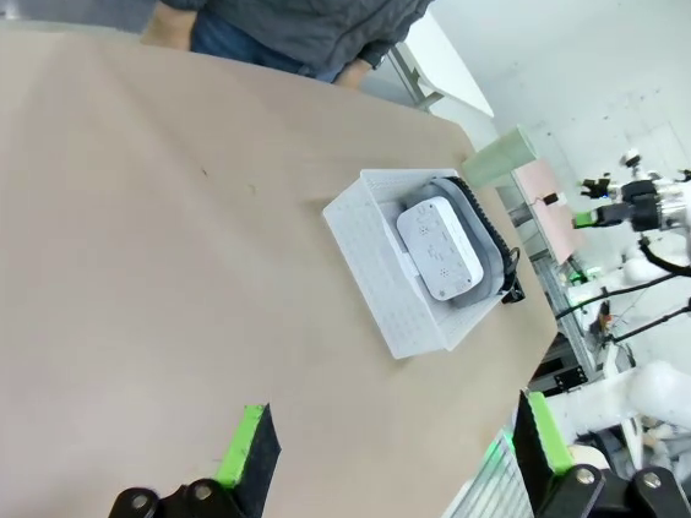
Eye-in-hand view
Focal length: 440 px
Which is nearest the camera out of point (30, 178) and point (431, 225)? Tell me briefly. -> Going with point (30, 178).
Tell me the distance from the camera to point (170, 277). Tell me briefly. -> 334 mm from the camera.
Which would the camera see as farther away: point (592, 415) or point (618, 93)? Answer in a sentence. -> It would be point (618, 93).
Give me the depth of point (593, 158). Tell me briefly. -> Close to 2502 mm.
Tell me the distance between point (30, 178) and point (592, 415). Tell me briefly. -> Close to 1059 mm.
Depth of point (637, 22) from the viewer? Tell me briefly. -> Looks like 2020 mm.
Report the point-to-point distance between point (170, 277) and point (618, 93). Answer in a sentence. -> My estimate is 2864 mm.
